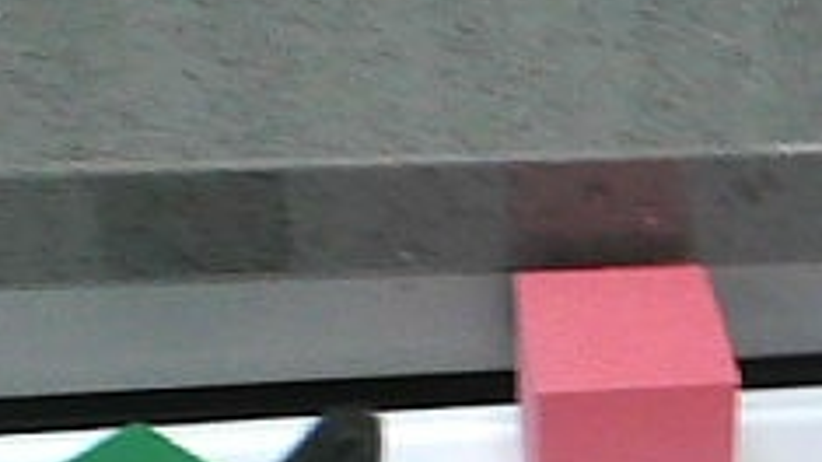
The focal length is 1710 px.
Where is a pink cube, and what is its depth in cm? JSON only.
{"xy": [631, 383], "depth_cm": 48.3}
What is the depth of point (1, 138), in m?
0.518
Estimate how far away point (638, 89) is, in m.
0.567
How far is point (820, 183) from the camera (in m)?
0.542
